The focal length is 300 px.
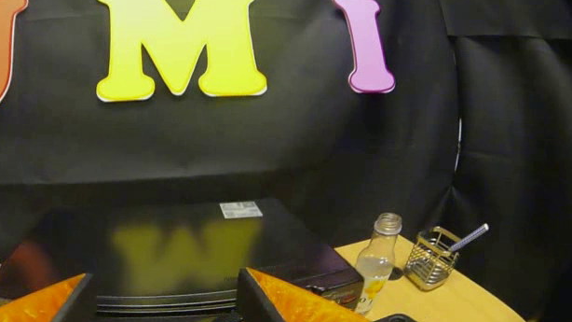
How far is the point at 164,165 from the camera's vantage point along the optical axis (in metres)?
0.51

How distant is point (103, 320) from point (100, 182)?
38.4cm

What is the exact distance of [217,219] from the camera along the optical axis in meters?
0.32

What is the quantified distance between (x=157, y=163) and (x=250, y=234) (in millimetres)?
301

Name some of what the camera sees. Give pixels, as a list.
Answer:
- small clear bottle (378,257)
- wire holder (432,259)

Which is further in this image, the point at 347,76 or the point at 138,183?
the point at 347,76

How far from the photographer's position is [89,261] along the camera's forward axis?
0.20 metres

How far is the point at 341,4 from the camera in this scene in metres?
0.64

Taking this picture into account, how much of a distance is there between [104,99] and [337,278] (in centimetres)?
48.5

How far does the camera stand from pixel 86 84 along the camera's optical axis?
1.395ft

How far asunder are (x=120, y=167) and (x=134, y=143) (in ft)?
0.19

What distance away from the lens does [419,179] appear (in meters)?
0.85

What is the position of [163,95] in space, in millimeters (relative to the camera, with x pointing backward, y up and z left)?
(-499, 138, 219)

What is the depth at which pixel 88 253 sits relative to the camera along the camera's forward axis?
21.4 centimetres

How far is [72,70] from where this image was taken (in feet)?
1.34

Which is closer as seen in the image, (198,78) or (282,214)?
(282,214)

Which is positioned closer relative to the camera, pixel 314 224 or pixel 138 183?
pixel 138 183

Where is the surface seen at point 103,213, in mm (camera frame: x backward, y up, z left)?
(-306, -76, 215)
